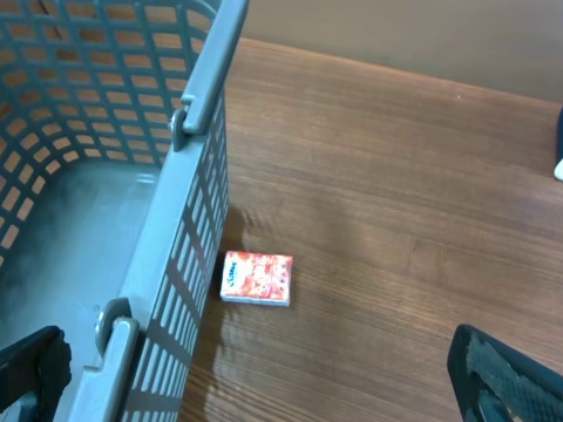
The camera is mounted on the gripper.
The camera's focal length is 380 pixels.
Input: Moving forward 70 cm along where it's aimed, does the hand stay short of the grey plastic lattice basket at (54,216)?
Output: Nope.
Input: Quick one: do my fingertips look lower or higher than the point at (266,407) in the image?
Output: In the image, the fingertips appear higher than the point at (266,407).
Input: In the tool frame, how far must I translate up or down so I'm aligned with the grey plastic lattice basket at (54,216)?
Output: It's 13.1 cm down.
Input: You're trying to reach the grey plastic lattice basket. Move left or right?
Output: Left, judging by the image.
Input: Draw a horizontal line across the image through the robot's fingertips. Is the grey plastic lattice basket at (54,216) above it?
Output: Yep.
